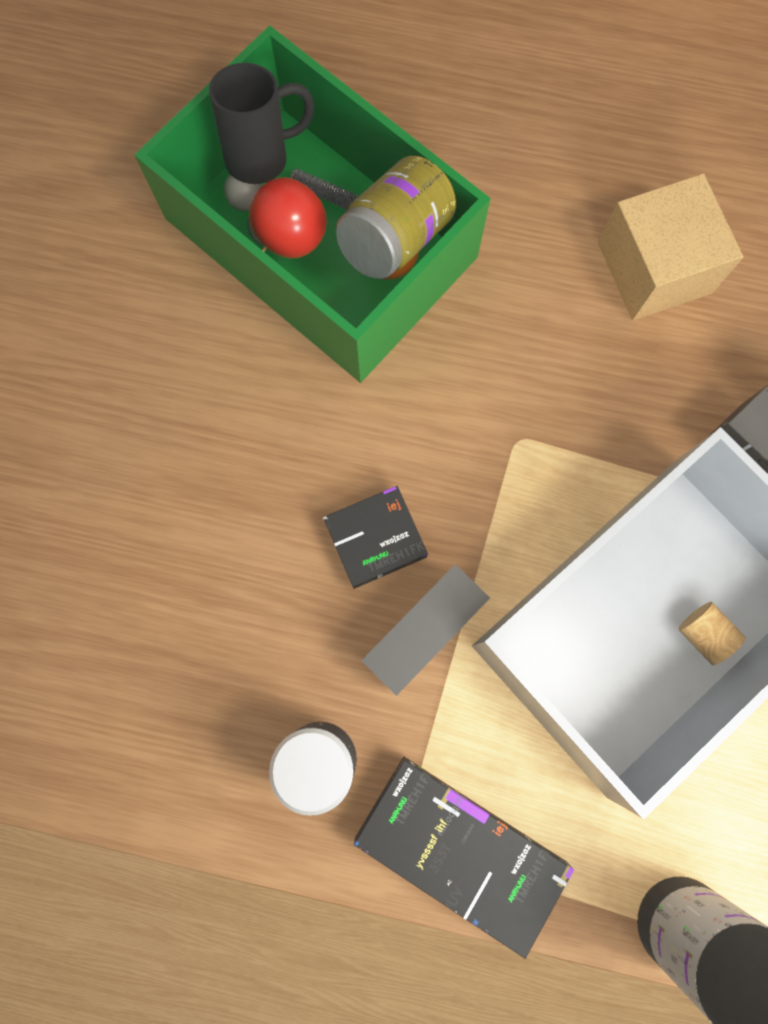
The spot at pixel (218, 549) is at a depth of 87.7 centimeters.
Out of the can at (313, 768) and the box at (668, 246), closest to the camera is the can.
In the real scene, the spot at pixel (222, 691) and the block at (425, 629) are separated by 22.5 centimeters, point to point.
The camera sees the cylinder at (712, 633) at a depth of 81.2 centimeters.
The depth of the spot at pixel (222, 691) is 84.9 centimeters.
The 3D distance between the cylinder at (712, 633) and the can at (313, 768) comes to 40.7 centimeters.
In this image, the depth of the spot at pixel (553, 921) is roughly 80.6 centimeters.
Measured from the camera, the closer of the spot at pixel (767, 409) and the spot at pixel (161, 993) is the spot at pixel (767, 409).
